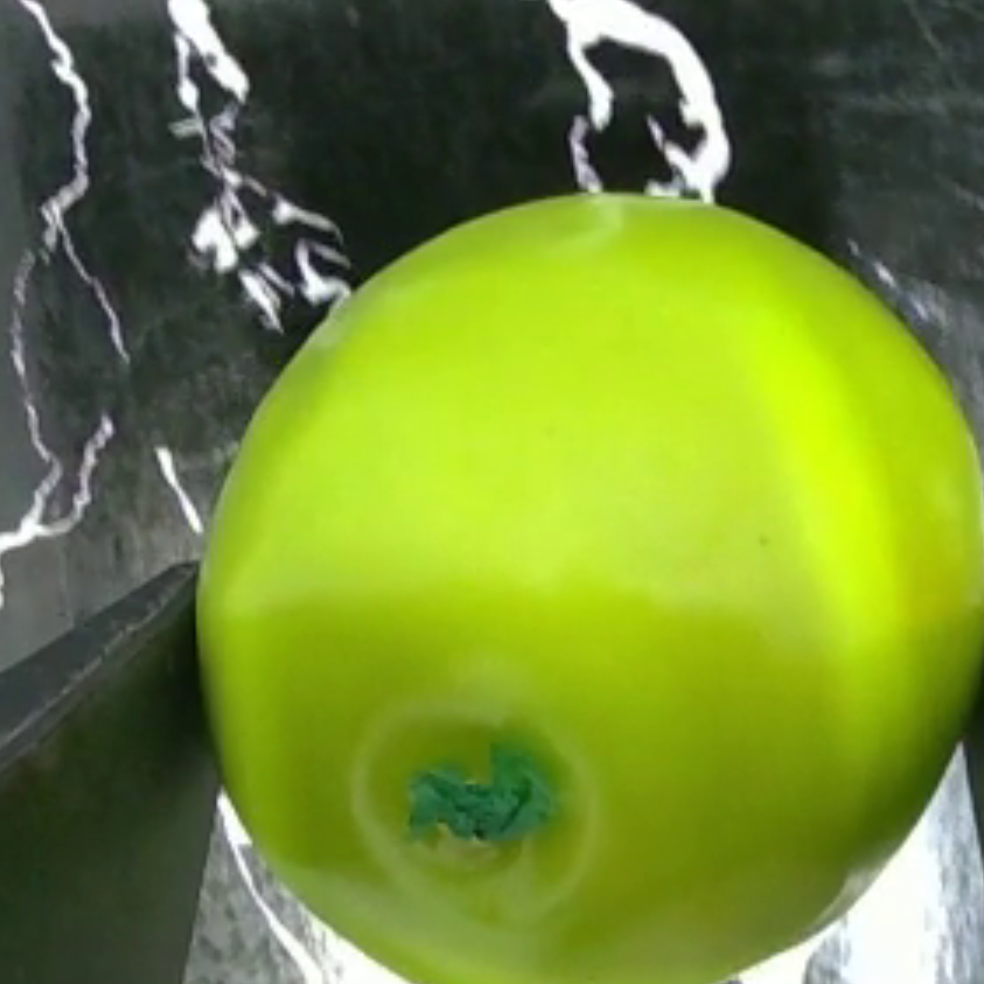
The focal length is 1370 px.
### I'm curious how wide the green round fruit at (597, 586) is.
Probably around 0.069 m.

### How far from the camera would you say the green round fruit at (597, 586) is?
I'd say 0.107 m.

